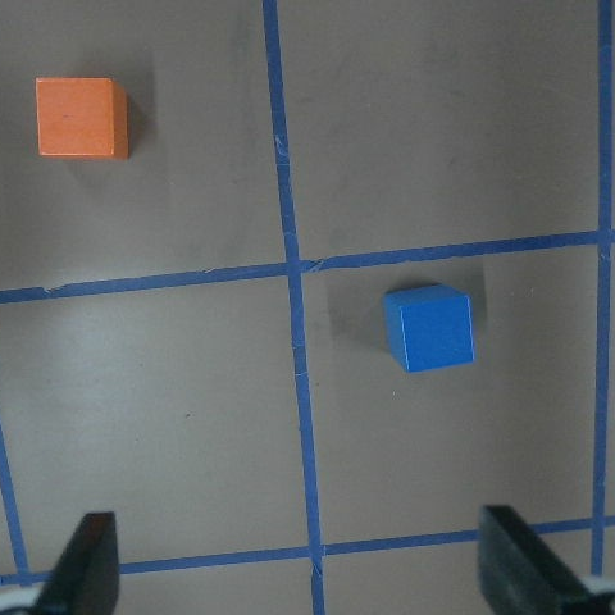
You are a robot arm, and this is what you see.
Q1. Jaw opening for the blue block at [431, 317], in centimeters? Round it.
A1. 6 cm.

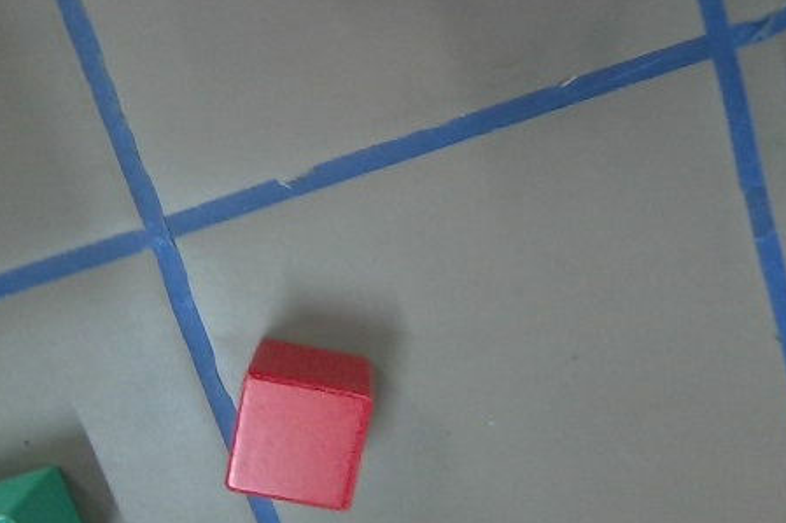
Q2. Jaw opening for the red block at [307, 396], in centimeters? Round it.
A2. 5 cm.

